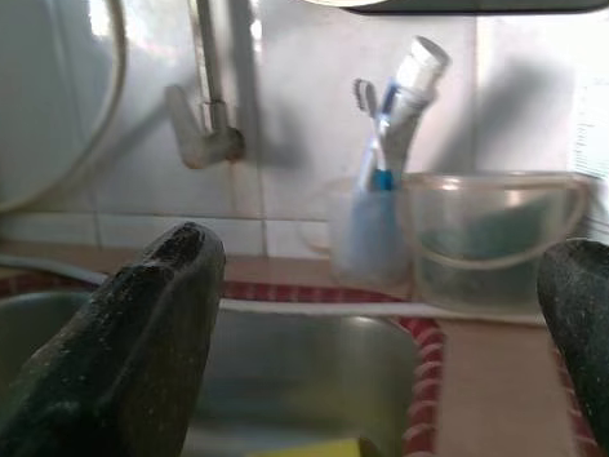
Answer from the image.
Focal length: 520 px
Operator: how far past the spot at pixel [515, 344] is the spot at pixel [314, 452], depth-wise
[centimeters]
Robot: around 10.1 centimeters
Operator: Which object, the spot at pixel [123, 50] or the spot at pixel [549, 302], has more distance to the camera?
Robot: the spot at pixel [123, 50]
Operator: Is the separation between the spot at pixel [475, 98] and the camera under 70 centimeters? Reply YES or NO.
Robot: YES
Operator: Please tell me the depth of the spot at pixel [480, 112] as seen from the camera. [centimeters]
Robot: around 41.1 centimeters
Operator: Estimate how far from the lens the spot at pixel [506, 449] is. [centimeters]
Robot: around 23.3 centimeters
